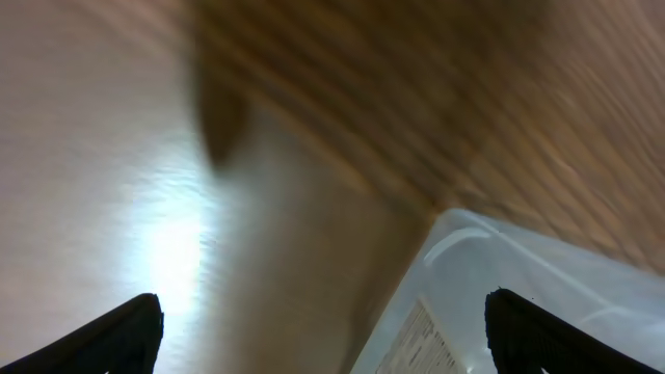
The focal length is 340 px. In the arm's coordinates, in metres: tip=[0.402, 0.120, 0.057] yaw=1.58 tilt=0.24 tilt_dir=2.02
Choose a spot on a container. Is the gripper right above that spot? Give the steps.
Container: at (520, 281)
Going straight down, the gripper lands at: (302, 211)
Error right in the image ≈ 0.130 m
Error up in the image ≈ -0.058 m
Image right, in the arm's axes = (cos(yaw), sin(yaw)) = (cos(1.58), sin(1.58)) = (-0.009, 1.000)
Image up, in the arm's axes = (-sin(yaw), cos(yaw)) = (-1.000, -0.009)
Move = error right * image right + error up * image up = 0.130 * (-0.009, 1.000) + (-0.058) * (-1.000, -0.009) = (0.057, 0.131) m
Target = tip + move = (0.402, 0.120) + (0.057, 0.131) = (0.459, 0.251) m
Distance to move = sqrt(0.057^2 + 0.131^2) = 0.143 m
Lined up (within 0.02 m)? 0.143 >= 0.02, so no
